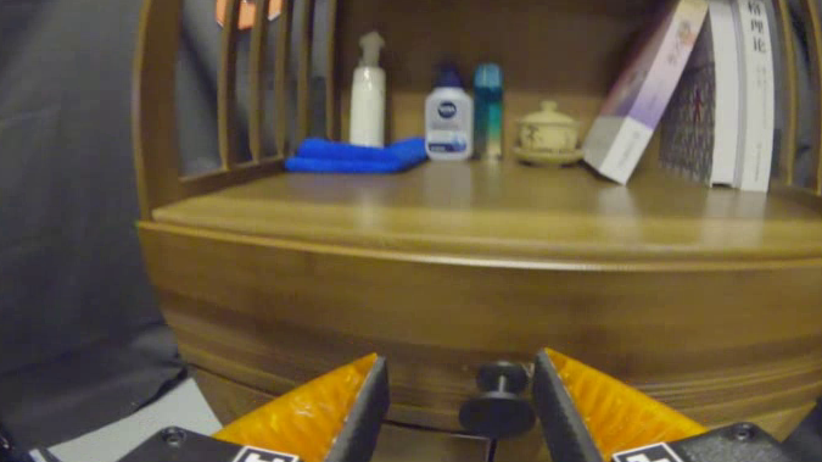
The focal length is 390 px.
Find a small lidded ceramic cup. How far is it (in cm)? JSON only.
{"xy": [547, 135], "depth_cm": 42.9}
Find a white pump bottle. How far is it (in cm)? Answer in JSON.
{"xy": [367, 95], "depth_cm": 48.5}
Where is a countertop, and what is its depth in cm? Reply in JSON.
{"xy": [510, 216], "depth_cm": 23.9}
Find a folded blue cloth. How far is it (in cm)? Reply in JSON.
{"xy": [357, 155], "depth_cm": 40.8}
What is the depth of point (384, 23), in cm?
50.0
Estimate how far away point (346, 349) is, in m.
0.21
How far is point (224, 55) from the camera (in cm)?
29.6
